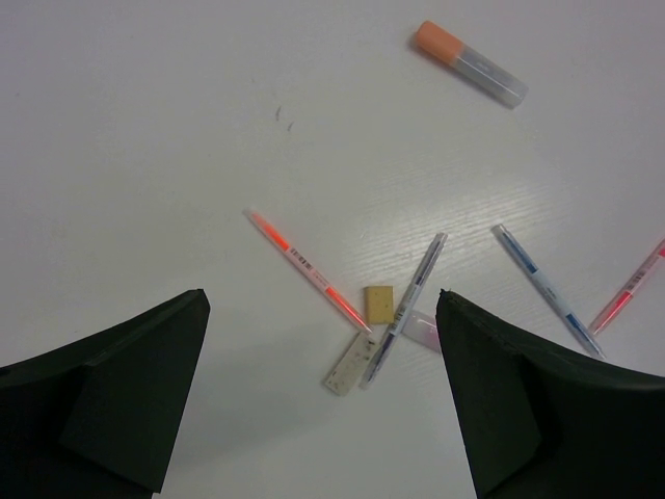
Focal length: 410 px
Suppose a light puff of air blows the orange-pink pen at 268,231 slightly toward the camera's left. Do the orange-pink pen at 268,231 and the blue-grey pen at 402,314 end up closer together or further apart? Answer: further apart
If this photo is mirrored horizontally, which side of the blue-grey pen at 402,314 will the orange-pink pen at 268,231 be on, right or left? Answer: right
